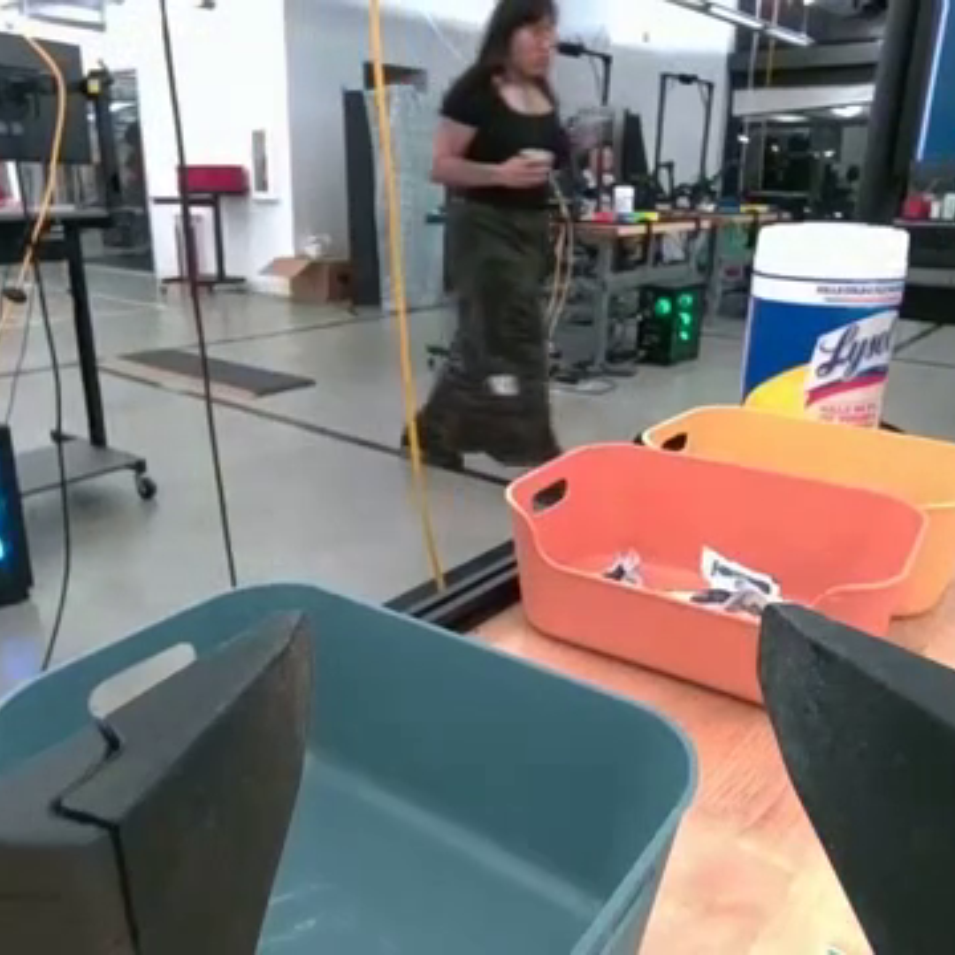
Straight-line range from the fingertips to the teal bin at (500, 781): 0.22 metres.
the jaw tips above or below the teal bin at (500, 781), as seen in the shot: Above.
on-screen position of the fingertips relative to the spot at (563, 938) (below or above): Above.
